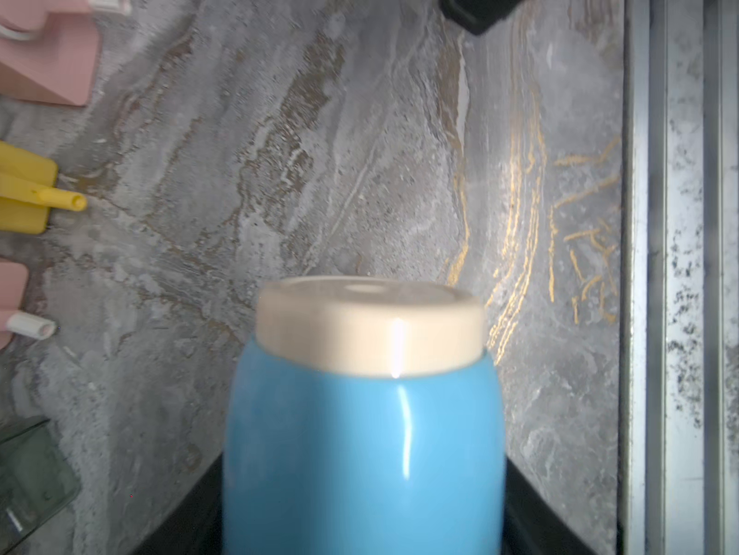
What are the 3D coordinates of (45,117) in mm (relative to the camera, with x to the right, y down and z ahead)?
(-216, -100, 196)

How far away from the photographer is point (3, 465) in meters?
0.194

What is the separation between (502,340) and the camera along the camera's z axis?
0.184 m

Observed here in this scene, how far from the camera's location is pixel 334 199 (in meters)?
0.188

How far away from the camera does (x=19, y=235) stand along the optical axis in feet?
0.644

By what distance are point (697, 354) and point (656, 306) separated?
0.105 feet

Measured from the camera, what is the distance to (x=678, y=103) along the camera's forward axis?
0.182 meters

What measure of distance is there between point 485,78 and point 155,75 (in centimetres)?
21.1

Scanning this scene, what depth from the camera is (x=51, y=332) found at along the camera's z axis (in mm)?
191

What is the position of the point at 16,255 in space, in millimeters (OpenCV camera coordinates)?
(-231, -13, 196)

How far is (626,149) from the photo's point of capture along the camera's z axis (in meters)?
0.183

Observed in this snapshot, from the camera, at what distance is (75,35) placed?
0.178 metres

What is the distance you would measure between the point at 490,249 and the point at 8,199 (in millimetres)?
278

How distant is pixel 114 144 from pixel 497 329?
26.4 centimetres

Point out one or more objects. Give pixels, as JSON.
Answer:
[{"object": "blue pencil sharpener", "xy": [362, 432]}]
